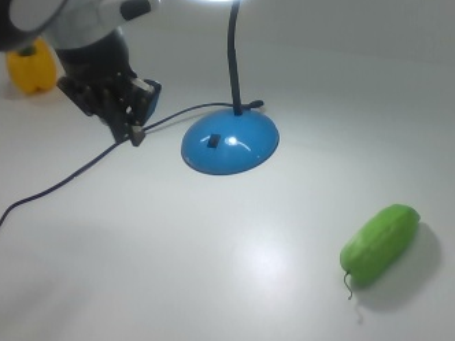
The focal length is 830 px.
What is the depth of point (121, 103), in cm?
96.7
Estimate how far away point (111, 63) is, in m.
0.902
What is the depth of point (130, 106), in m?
0.969
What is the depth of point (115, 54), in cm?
90.3
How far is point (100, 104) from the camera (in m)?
0.969
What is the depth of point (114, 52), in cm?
90.0
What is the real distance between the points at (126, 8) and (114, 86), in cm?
10.9
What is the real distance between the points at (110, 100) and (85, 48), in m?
0.087
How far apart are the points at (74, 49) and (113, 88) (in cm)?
7.3
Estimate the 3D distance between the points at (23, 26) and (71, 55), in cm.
13.0
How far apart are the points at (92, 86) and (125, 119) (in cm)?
5.7
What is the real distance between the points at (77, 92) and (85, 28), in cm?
15.1
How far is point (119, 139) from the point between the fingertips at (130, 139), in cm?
1.3
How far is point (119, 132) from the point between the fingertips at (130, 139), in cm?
1.6
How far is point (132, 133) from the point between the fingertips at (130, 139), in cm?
3.1
